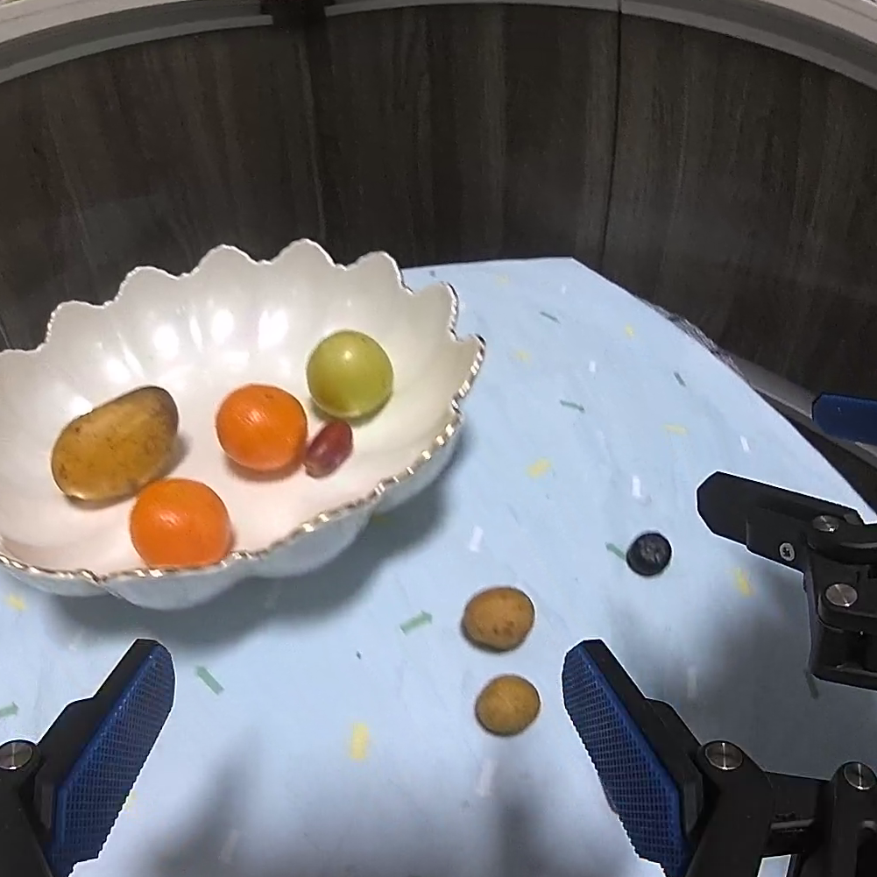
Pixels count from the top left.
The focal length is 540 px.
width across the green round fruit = 1.8 in
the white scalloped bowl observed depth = 14.0 in
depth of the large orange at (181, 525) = 8.4 in
